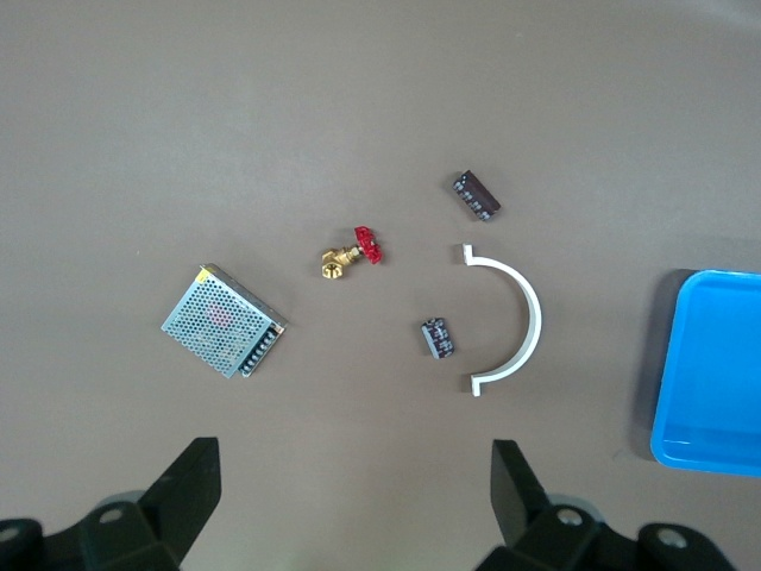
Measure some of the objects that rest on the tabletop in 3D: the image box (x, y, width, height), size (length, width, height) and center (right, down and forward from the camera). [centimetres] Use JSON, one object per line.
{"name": "brass valve with red handle", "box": [322, 226, 61, 54], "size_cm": [7.9, 4.7, 4.5], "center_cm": [-4.0, -3.9, 58.0]}
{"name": "silver metal power supply", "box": [162, 264, 126, 114], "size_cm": [12.7, 11.2, 3.4], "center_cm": [-19.9, 4.9, 60.2]}
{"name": "white curved handle", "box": [463, 244, 79, 152], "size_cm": [19.3, 9.1, 2.5], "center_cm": [15.7, 4.1, 59.5]}

